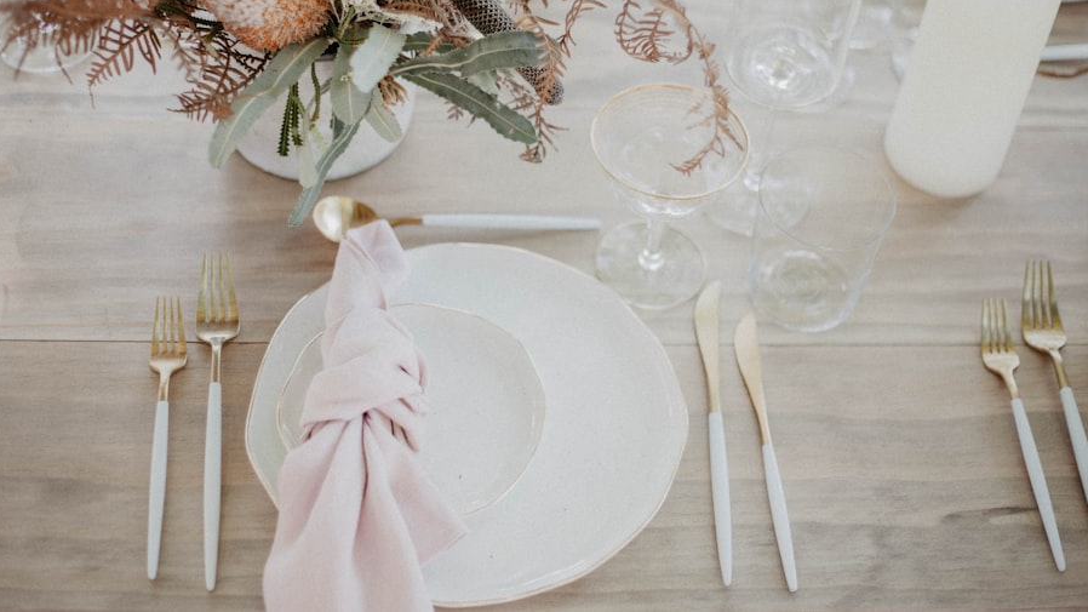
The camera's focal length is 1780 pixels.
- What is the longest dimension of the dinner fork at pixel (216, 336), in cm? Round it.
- 20cm end to end.
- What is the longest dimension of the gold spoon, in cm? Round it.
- 18cm end to end.
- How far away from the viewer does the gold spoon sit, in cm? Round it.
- Looks like 112cm.
